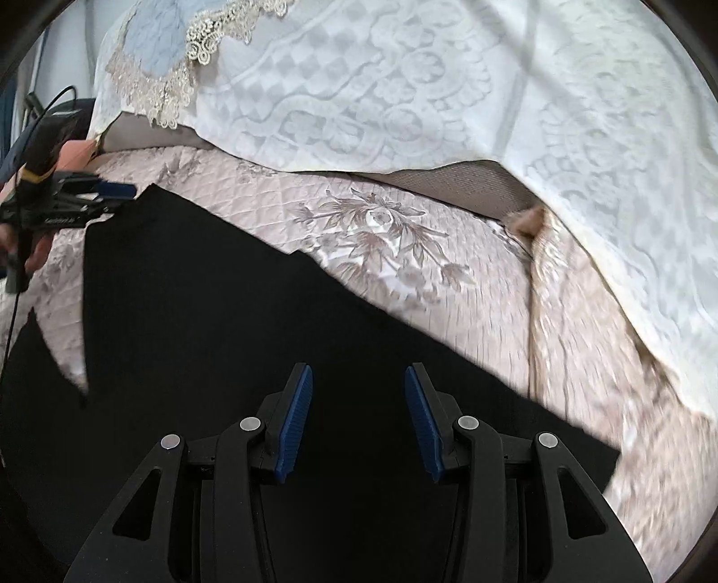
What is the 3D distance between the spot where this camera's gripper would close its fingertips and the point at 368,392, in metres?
0.020

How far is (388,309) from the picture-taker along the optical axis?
19.0 cm

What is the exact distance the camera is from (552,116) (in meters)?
0.153

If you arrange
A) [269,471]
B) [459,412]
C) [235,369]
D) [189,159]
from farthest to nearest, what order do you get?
[189,159] → [235,369] → [459,412] → [269,471]

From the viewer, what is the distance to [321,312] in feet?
0.545

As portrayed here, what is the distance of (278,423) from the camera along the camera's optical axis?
3.15 inches

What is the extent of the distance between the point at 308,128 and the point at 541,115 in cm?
23.9

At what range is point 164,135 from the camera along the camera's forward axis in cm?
37.3

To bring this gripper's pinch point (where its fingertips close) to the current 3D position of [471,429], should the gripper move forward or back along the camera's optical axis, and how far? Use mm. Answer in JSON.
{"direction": "back", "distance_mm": 55}

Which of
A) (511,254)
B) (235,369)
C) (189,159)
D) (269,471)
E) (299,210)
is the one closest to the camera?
(269,471)

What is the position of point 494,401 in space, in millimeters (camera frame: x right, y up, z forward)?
(78, -57, 136)

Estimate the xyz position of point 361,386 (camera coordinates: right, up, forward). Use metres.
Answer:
(0.003, -0.046, 0.145)

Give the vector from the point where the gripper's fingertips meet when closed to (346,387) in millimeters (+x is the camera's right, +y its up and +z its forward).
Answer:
(-7, -10, 15)

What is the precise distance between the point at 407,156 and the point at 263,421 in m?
0.254

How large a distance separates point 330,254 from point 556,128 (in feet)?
0.766

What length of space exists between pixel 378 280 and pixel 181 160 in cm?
45.1

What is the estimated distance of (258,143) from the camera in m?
0.301

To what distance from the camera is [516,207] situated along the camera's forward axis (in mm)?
223

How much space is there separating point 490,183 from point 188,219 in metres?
0.299

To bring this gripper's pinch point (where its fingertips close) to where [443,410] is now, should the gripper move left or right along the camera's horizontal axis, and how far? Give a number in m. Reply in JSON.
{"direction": "right", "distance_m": 0.028}

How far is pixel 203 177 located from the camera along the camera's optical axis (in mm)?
312

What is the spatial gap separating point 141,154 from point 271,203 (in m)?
0.469

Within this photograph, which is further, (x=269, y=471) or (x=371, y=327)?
(x=371, y=327)

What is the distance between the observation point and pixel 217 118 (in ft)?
1.024

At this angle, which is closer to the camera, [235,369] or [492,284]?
[235,369]

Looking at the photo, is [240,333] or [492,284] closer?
[240,333]

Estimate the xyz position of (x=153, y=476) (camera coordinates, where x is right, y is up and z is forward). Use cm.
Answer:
(-5.8, -5.0, 5.0)
